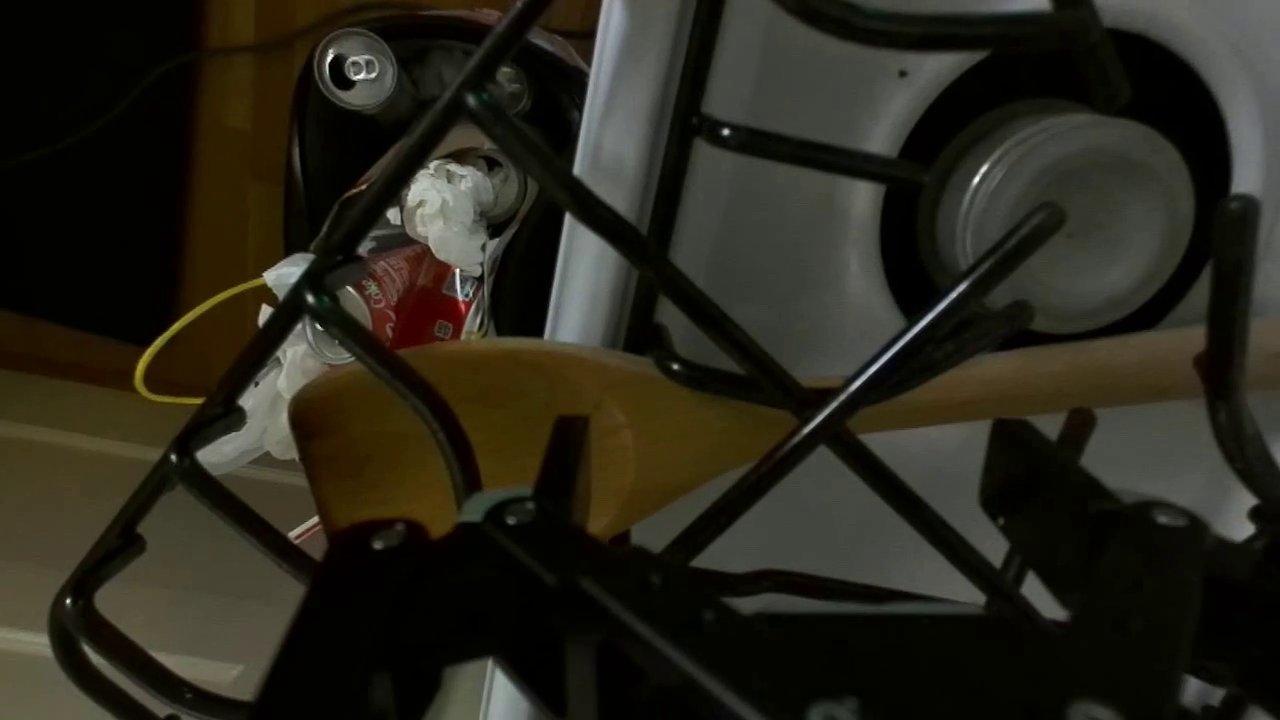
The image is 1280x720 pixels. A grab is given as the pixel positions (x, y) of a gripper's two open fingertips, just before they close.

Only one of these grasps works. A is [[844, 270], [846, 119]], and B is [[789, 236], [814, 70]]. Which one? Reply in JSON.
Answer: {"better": "B", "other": "blocked"}

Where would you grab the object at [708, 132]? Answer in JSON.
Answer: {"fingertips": [[778, 209], [807, 95]]}

